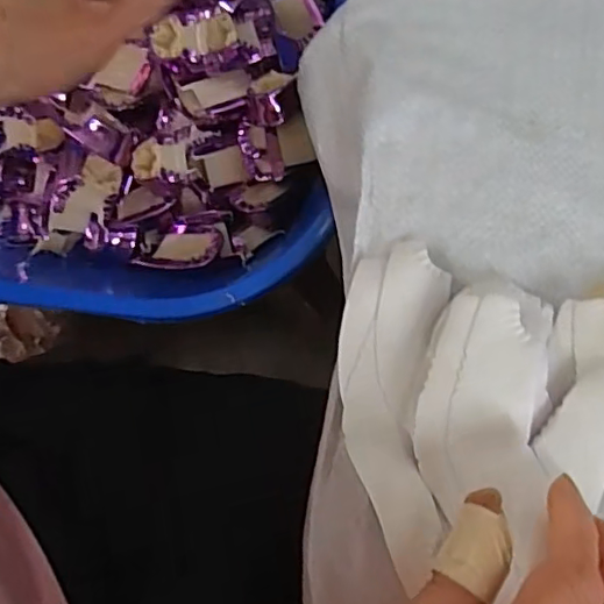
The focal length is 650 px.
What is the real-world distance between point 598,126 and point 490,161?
5.6cm

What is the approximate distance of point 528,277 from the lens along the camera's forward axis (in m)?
0.28

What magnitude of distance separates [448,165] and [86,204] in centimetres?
25.0

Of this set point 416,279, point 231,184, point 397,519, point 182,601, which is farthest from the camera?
point 231,184

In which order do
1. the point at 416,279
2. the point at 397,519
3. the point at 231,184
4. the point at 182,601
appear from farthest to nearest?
the point at 231,184, the point at 182,601, the point at 416,279, the point at 397,519

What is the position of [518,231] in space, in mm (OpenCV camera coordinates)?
(98, -32, 283)

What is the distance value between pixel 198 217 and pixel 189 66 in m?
0.10

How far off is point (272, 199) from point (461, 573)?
314 millimetres

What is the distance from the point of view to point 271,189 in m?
0.47

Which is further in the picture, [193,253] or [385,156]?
[193,253]

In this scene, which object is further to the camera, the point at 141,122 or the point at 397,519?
the point at 141,122

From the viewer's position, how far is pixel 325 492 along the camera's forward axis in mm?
286

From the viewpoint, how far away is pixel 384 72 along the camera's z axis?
304 mm

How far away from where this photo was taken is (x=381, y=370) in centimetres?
26.8

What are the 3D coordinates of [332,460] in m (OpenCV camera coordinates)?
(0.014, 0.068, 0.285)

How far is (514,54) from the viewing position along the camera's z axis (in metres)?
0.30

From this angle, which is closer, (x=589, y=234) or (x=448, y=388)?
(x=448, y=388)

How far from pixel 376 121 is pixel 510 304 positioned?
0.361ft

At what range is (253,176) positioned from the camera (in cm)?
47.2

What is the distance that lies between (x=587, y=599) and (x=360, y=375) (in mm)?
121

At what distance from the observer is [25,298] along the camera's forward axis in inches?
16.05

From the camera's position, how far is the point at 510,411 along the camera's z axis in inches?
9.34

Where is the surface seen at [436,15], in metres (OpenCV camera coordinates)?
(0.066, -0.141, 0.308)
